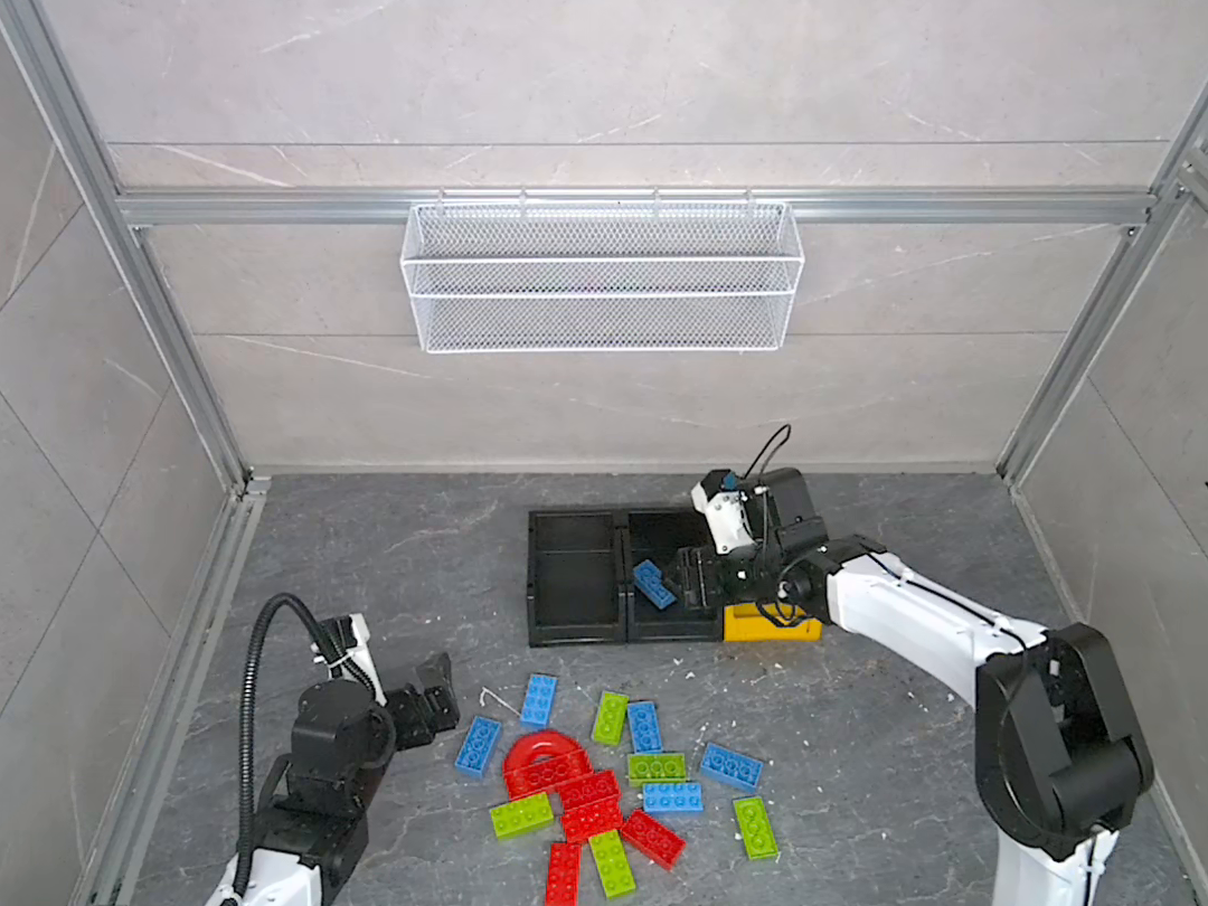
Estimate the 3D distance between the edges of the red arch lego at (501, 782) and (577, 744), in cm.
9.5
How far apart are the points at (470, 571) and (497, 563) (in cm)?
3.8
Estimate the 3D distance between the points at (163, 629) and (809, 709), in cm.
84.2
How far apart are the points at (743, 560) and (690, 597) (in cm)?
7.9
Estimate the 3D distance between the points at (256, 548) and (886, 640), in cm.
86.1
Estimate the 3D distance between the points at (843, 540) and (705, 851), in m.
0.375
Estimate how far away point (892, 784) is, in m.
0.924
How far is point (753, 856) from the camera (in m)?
0.863
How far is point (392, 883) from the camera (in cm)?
85.2
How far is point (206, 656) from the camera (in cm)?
104.9
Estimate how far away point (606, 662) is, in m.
1.025
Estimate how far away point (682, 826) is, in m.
0.892
